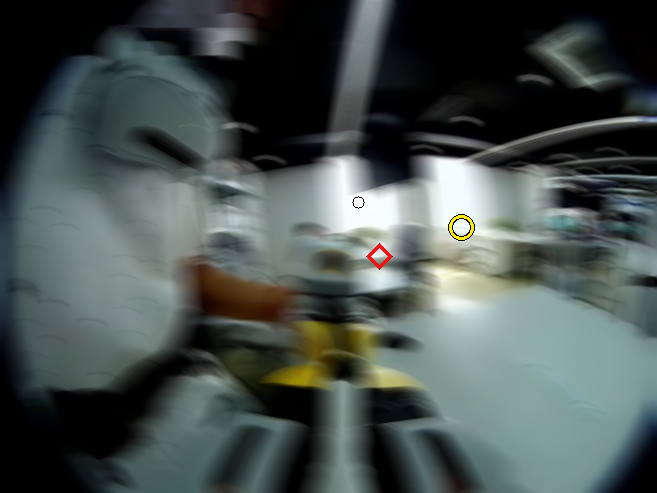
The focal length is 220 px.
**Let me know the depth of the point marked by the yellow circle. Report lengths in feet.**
14.6 ft

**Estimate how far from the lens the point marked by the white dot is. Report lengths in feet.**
14.4 ft

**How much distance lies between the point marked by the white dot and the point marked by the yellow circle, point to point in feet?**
8.1 ft

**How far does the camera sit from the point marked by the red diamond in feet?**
8.2 ft

